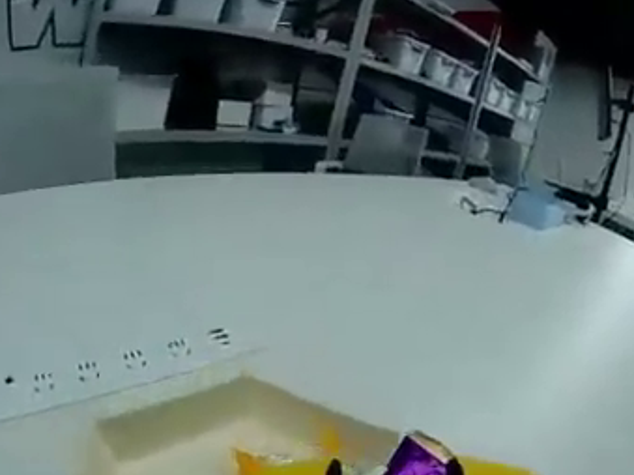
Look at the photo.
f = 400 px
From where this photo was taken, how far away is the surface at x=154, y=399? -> 21.5 centimeters
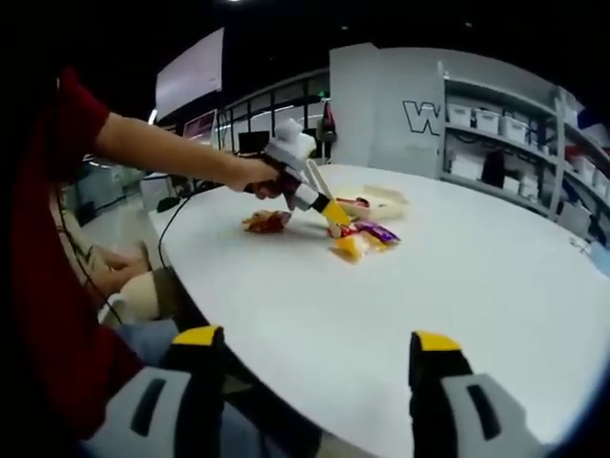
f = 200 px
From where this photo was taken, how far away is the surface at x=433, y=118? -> 184.1 centimeters
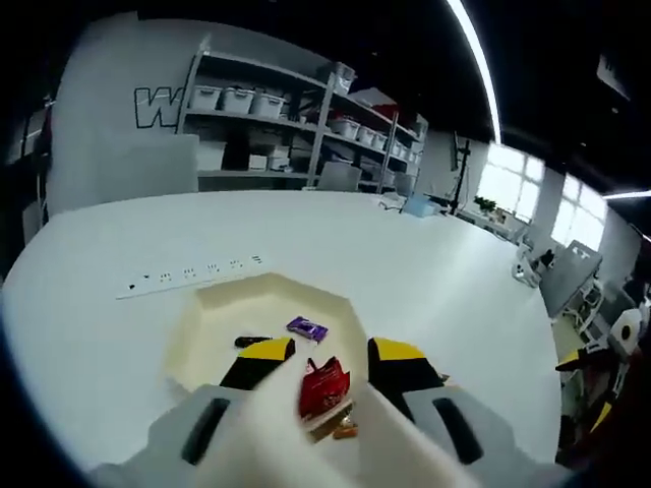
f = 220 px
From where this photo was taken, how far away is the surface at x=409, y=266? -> 46.8 centimeters
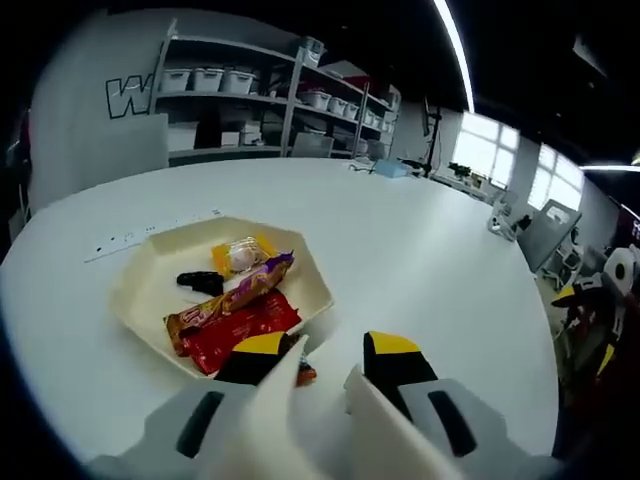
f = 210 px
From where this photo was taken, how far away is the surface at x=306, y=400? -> 11.3 centimeters
